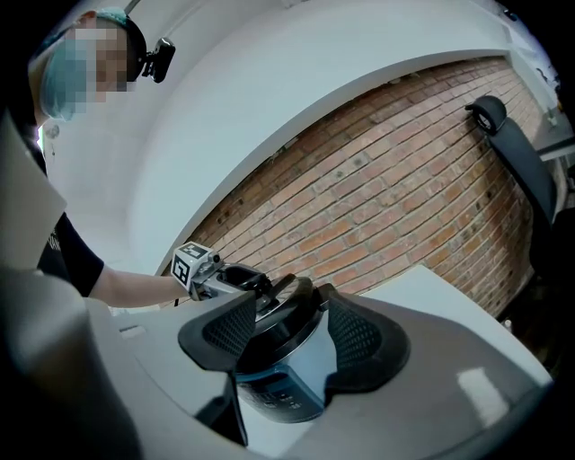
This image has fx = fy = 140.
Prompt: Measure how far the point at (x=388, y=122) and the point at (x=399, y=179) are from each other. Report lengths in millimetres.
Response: 244 millimetres

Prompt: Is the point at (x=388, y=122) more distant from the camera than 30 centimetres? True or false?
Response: true

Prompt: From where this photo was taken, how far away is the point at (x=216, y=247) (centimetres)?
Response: 76 centimetres

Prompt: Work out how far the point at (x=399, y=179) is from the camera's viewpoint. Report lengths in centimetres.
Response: 40 centimetres

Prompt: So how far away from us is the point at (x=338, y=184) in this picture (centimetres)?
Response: 49 centimetres

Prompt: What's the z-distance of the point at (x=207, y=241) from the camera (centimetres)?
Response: 78 centimetres

